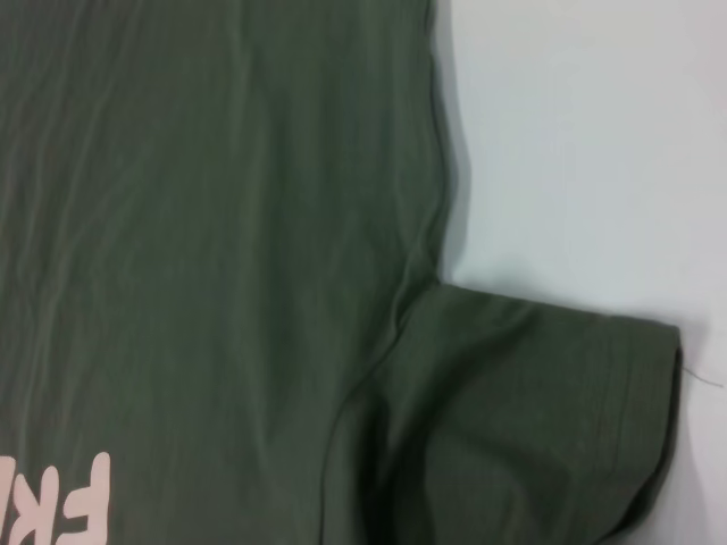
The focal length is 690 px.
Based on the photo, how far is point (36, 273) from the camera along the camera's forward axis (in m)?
0.403

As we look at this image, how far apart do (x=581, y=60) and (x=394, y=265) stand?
0.349 feet

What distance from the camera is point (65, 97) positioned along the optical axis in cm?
45.6

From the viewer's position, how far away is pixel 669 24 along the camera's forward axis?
25.3 centimetres

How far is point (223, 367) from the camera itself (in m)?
0.306

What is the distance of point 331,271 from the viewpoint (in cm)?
29.1

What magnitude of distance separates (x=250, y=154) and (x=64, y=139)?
0.166 m

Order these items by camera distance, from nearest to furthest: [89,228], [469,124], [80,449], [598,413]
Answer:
[598,413], [469,124], [80,449], [89,228]

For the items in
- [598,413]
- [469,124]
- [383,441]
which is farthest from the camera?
[469,124]

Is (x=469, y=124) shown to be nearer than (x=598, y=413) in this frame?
No

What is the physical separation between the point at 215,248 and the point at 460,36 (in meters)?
0.150

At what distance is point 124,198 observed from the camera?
15.17 inches

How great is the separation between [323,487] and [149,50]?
0.976 ft

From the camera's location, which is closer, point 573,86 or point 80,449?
point 573,86

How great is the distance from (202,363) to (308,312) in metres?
0.060

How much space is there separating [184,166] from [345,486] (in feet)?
0.662

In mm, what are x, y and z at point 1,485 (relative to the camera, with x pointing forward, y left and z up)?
(356, 189, -108)

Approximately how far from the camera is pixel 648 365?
0.711 ft

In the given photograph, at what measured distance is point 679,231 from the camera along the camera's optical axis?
0.227 m

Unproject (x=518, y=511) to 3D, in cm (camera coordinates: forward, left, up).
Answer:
(22.2, -4.7, -7.6)

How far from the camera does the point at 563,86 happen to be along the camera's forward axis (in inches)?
10.49

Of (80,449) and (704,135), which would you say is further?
(80,449)

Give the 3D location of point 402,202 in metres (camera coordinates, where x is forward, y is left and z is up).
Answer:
(0.285, -0.013, 0.030)
